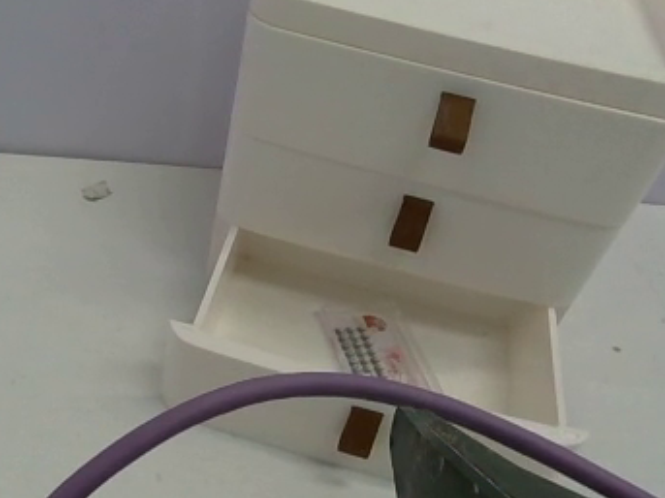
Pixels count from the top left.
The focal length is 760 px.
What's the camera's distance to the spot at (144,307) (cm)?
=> 58.1 cm
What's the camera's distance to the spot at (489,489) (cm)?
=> 10.1 cm
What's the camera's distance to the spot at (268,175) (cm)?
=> 52.8 cm
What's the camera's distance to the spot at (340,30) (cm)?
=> 46.4 cm
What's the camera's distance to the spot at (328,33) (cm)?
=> 46.6 cm
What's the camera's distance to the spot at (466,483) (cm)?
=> 10.8 cm
